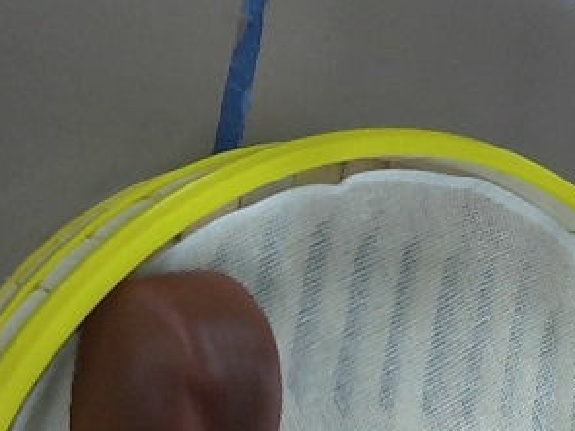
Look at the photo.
[request] If I'm looking through this camera, how far away is pixel (86, 107)?
[reply] Approx. 12.6 inches.
[request] Now determine: pixel (434, 78) or pixel (142, 226), which is farther from the camera?
[reply] Pixel (434, 78).
[request] If I'm looking through this camera, how far away is pixel (309, 319)?
[reply] Approx. 9.9 inches.
[request] Quick one: depth of pixel (443, 158)?
[reply] Approx. 9.5 inches.
[request] What distance is pixel (434, 235) from the camera at?
[reply] Approx. 10.2 inches.
[request] what is distance of pixel (529, 16) to the camera
[reply] Approx. 15.0 inches.
